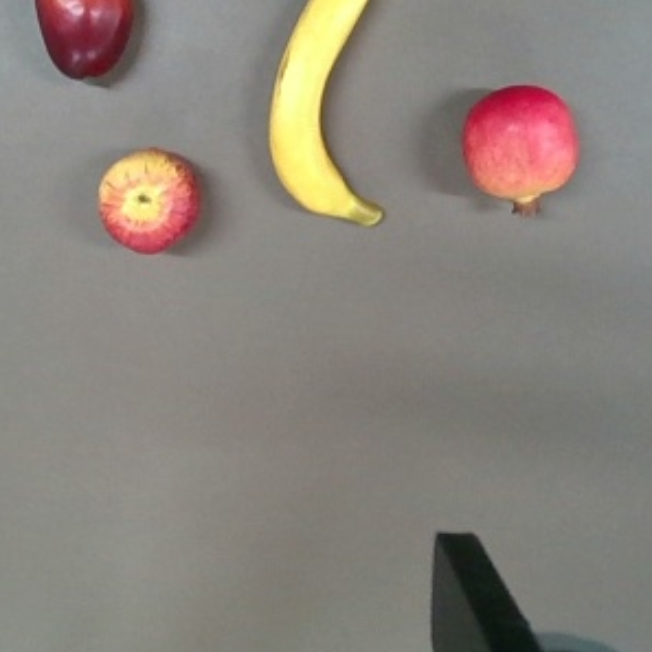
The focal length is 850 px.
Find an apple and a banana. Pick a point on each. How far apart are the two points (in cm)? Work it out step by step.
Apple: at (148, 196), depth ≈ 58.4 cm
Banana: at (308, 174), depth ≈ 59.9 cm
Offset in the image plane ≈ 11.2 cm
Depth offset = 59.9 - 58.4 = 1.5 cm
Distance = sqrt(offset in the image plane^2 + depth offset^2) = sqrt(11.2^2 + 1.5^2) = 11.3 cm
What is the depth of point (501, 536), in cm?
66.7
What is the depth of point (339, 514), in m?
0.68
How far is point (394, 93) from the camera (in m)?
0.62
